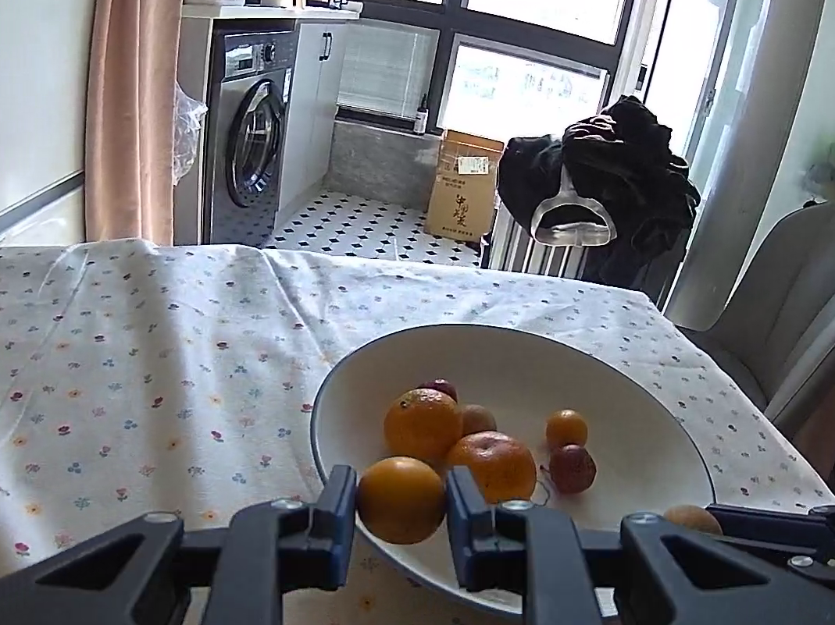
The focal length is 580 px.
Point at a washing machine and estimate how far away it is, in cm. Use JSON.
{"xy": [251, 62], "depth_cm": 160.2}
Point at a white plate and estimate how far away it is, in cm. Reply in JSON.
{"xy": [651, 467], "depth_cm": 30.1}
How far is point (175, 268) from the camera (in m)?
0.413
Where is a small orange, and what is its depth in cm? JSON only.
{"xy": [425, 421], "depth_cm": 27.7}
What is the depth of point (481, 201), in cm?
243.3
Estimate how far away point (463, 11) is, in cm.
240.3
